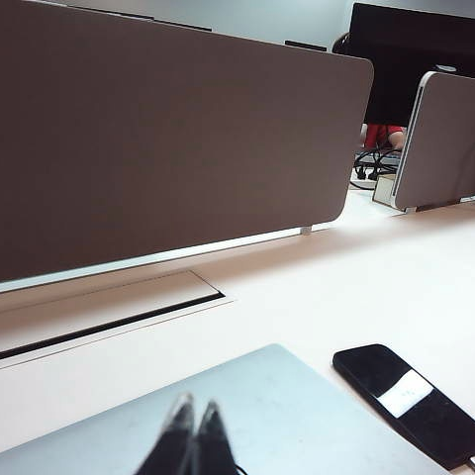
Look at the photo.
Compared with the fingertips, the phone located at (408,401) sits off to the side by 177 mm to the right.
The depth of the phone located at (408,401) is 462 mm.
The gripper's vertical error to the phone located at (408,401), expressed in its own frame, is 290 mm down.
